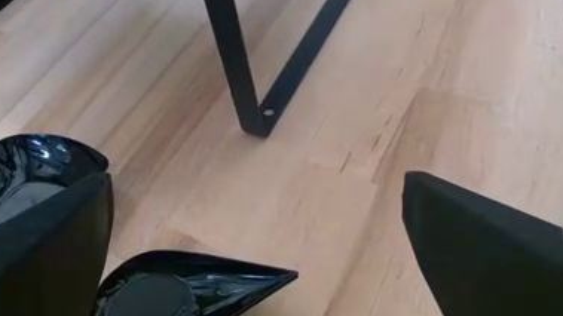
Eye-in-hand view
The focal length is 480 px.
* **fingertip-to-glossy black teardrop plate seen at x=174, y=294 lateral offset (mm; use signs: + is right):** -31
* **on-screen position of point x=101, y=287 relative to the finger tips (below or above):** below
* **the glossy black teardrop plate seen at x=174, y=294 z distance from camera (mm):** 222
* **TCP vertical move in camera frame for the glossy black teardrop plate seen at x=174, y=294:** down
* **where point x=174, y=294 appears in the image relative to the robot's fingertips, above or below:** below
